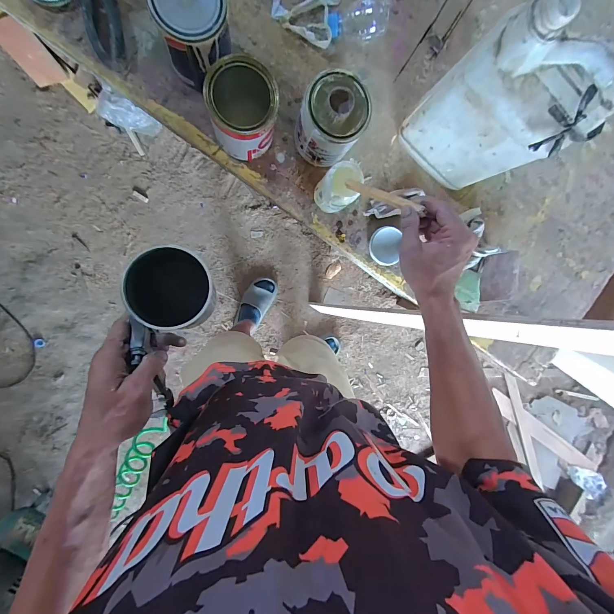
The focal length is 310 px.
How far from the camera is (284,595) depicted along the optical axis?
17.7 cm

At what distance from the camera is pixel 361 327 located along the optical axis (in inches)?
60.85

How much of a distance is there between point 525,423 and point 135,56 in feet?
6.97

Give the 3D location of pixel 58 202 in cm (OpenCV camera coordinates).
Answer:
(-102.5, -43.3, 130.0)

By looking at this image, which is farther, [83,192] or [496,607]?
[83,192]

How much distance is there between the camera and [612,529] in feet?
5.72

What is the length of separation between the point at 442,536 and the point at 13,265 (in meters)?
1.74

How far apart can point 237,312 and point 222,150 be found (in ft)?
3.11

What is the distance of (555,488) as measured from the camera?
173.0cm

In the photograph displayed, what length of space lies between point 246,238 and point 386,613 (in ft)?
4.50

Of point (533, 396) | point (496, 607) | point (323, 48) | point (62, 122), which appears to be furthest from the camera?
point (533, 396)

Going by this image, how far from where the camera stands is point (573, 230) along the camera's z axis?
72.9 centimetres

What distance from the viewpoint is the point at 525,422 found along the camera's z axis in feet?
5.48

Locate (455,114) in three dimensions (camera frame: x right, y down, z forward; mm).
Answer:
(226, -293, 480)

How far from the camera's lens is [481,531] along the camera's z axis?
0.23 m

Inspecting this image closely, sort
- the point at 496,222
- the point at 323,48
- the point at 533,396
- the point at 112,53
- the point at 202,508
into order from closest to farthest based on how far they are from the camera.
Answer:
1. the point at 202,508
2. the point at 112,53
3. the point at 323,48
4. the point at 496,222
5. the point at 533,396

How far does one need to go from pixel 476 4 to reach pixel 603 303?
4.375ft

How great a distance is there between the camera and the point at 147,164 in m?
1.30

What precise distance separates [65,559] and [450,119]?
2.432 feet

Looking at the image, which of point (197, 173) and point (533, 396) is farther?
point (533, 396)

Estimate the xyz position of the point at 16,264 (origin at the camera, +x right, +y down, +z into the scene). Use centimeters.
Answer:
(-120.7, -17.7, 131.0)

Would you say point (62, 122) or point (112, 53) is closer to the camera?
point (112, 53)

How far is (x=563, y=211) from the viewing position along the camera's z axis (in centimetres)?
71.6
